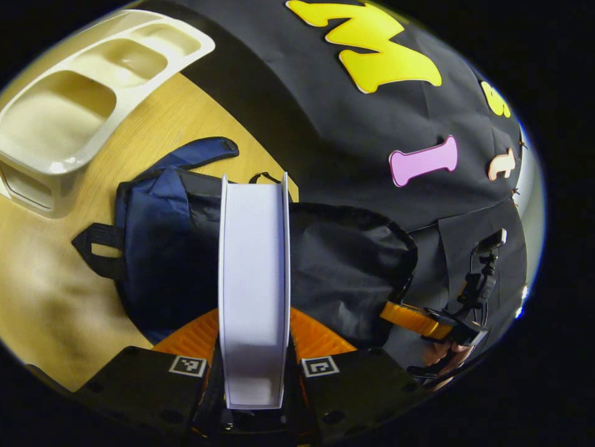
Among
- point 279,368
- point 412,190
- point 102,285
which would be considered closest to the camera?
point 279,368

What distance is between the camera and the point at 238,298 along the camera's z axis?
0.10 meters

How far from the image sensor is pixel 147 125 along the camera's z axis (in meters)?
0.21

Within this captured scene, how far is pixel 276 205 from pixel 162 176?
0.18m

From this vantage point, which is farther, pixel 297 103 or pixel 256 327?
pixel 297 103

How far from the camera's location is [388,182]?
640 millimetres

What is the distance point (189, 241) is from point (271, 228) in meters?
0.16

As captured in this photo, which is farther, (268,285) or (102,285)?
(102,285)

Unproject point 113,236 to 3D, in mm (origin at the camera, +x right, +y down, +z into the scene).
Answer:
(-198, 16, 143)

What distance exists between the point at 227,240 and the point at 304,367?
8.6 cm

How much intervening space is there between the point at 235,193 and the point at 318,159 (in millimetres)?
523

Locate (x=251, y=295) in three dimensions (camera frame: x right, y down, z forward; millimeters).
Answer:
(-24, 46, 101)

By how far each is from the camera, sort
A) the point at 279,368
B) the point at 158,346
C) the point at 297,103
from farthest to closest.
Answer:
the point at 297,103, the point at 279,368, the point at 158,346

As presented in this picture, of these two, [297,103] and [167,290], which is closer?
[167,290]

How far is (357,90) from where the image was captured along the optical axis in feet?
1.17

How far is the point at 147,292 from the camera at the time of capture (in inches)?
6.22

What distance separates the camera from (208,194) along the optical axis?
25.4 cm

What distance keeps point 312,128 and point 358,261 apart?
1.390 feet

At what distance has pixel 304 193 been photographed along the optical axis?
770 mm

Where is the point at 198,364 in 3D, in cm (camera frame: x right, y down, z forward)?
(-3.7, 6.8, 5.4)

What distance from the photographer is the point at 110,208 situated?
0.15 metres

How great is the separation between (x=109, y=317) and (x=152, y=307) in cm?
8.4

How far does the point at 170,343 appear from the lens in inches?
2.74
